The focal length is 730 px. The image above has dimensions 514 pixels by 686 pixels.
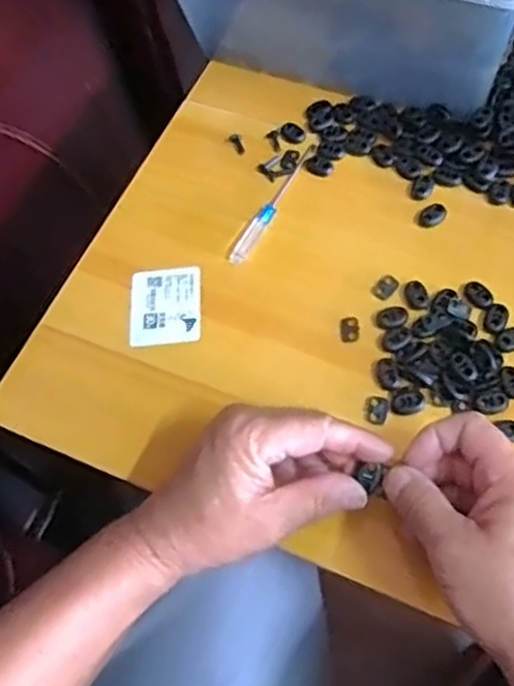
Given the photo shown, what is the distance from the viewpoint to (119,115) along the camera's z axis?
25.60 inches

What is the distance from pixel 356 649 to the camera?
0.745 meters

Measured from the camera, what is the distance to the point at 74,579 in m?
0.398

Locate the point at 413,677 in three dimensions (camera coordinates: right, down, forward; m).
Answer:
(0.155, 0.327, 0.740)

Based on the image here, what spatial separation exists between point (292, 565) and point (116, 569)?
5.30 inches

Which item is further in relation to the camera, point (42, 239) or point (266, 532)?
point (42, 239)

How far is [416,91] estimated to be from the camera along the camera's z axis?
22.00 inches

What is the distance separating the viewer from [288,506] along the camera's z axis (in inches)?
15.80

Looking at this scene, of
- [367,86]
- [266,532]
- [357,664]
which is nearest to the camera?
[266,532]

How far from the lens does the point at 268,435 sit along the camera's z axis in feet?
1.300

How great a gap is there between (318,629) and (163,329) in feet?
0.752

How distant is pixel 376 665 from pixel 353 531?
0.363 metres

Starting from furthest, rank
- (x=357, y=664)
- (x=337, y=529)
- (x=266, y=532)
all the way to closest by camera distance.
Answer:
(x=357, y=664), (x=337, y=529), (x=266, y=532)

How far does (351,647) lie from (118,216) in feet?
1.578

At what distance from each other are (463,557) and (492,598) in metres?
0.023

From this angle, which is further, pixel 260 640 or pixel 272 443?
pixel 260 640

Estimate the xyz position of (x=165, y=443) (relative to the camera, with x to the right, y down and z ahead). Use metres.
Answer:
(-0.058, 0.064, 0.486)

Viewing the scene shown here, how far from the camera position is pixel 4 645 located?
0.384 meters

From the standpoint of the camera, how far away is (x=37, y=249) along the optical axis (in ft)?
2.060

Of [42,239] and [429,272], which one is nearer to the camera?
[429,272]

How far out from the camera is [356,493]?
41.1cm

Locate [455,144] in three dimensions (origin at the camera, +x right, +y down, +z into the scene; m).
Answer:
(0.152, -0.152, 0.538)

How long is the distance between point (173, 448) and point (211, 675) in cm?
13.5
